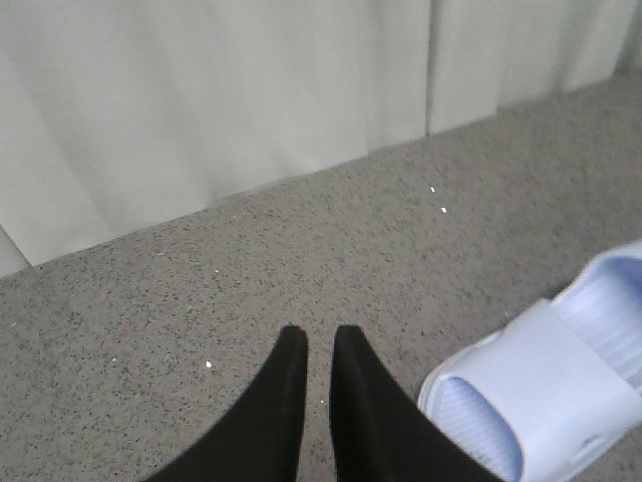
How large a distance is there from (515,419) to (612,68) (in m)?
0.507

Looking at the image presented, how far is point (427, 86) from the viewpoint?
0.519 m

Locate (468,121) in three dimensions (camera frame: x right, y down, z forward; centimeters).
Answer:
(17.2, -11.6, 57.8)

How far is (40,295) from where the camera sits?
46.1cm

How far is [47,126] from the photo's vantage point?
384mm

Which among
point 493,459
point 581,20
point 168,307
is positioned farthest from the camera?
point 581,20

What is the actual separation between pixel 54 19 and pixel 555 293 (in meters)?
0.433

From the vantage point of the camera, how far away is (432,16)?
1.514ft

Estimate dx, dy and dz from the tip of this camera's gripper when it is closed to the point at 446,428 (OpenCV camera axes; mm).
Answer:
(77, 94, 190)

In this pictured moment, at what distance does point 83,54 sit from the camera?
0.369 meters

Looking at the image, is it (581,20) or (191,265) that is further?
(581,20)

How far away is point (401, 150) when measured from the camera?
1.835ft

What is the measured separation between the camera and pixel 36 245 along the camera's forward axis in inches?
18.34

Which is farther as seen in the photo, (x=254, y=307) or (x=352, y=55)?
(x=352, y=55)

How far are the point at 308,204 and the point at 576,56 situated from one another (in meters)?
0.360

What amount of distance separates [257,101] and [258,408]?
16.18 inches

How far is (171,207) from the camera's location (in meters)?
0.502

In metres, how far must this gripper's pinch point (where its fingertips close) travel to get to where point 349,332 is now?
0.014

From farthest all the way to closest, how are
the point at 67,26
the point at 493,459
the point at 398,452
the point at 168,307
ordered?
the point at 168,307 → the point at 67,26 → the point at 493,459 → the point at 398,452

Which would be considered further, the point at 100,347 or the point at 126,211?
the point at 126,211

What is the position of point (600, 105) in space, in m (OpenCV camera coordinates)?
(0.326, -0.135, 0.585)

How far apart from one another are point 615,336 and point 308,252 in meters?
0.253

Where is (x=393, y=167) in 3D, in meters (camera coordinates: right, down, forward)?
(0.079, -0.059, 0.541)

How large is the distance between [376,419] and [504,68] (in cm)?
54.5

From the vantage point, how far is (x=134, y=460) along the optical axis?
1.158 ft

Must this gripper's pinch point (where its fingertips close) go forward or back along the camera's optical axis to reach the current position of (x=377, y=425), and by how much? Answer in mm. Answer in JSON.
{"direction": "back", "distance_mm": 42}

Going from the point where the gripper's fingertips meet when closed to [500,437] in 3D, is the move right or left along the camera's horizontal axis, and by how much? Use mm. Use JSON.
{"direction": "right", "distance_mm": 110}
